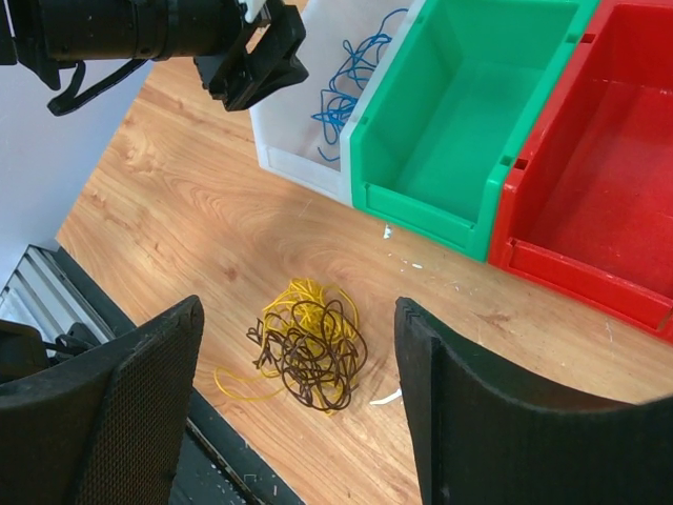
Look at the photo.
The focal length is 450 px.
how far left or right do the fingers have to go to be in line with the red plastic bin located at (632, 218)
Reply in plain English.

For the fingers to line up with the red plastic bin located at (632, 218), the hand should shift 219 millimetres to the right.

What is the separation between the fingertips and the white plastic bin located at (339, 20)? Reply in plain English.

The straight-line distance between the gripper tips and the white plastic bin located at (339, 20) is 373 millimetres.

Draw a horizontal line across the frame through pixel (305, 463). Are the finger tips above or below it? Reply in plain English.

The finger tips appear above pixel (305, 463) in the frame.

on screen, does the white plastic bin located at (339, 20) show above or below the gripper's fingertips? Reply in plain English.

In the camera image, the white plastic bin located at (339, 20) is above the gripper's fingertips.

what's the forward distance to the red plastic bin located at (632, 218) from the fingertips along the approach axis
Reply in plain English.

In the pointing direction, the distance still to close between the jaws and the red plastic bin located at (632, 218) is 132 millimetres.

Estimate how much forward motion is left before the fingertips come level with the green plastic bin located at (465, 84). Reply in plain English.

The axial distance from the jaws to the green plastic bin located at (465, 84) is 286 millimetres.

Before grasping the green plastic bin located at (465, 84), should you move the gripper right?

yes

